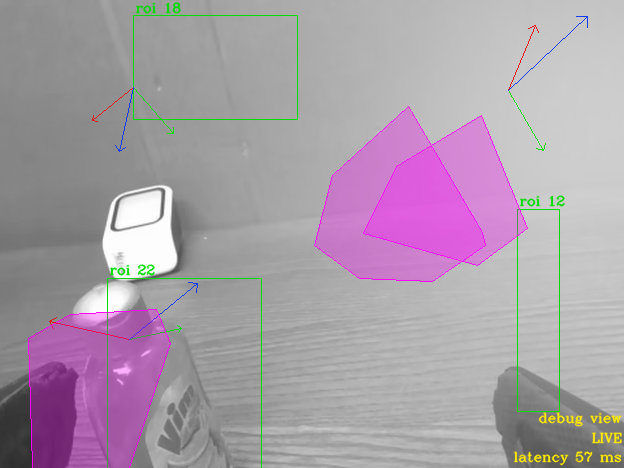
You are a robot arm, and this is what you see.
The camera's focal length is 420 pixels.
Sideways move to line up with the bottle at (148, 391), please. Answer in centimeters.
left: 6.9
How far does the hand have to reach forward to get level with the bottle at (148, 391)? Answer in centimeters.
7.8
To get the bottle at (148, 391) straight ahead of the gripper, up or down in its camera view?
down
